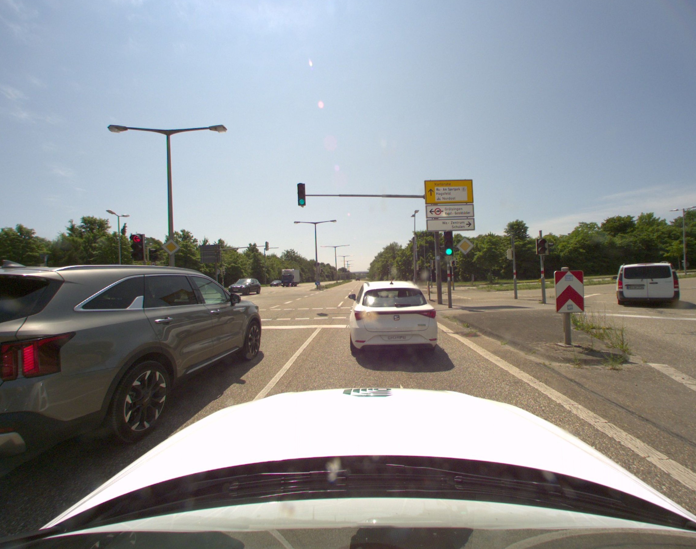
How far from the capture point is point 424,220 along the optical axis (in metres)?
15.3

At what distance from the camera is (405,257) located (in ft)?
204

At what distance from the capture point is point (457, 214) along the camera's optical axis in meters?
15.2

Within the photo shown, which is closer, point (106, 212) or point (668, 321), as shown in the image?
point (668, 321)

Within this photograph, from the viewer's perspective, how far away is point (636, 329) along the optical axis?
23.5 ft

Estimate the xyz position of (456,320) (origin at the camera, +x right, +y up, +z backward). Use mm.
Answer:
(3602, -1497, -9528)

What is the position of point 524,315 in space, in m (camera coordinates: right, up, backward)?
(5.75, -1.32, -9.24)

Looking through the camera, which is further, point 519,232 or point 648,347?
point 519,232

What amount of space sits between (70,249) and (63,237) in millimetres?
4523

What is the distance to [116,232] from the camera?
48.1 metres

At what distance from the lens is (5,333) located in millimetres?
2168

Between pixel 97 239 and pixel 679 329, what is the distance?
65686 mm

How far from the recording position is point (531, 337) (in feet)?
19.8

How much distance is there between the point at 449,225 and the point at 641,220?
75.8 meters

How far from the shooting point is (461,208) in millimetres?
15249

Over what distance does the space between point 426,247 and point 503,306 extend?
153ft

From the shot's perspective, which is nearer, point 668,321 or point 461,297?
point 668,321

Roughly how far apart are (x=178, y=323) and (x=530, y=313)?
1057cm

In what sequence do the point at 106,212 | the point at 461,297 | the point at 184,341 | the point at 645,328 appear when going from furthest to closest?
1. the point at 106,212
2. the point at 461,297
3. the point at 645,328
4. the point at 184,341

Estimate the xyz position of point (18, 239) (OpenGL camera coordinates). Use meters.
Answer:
(-44.56, 4.64, -42.66)

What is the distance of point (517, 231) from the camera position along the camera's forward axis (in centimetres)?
5205

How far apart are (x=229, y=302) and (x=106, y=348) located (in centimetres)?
237

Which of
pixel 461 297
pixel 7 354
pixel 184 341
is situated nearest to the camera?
pixel 7 354
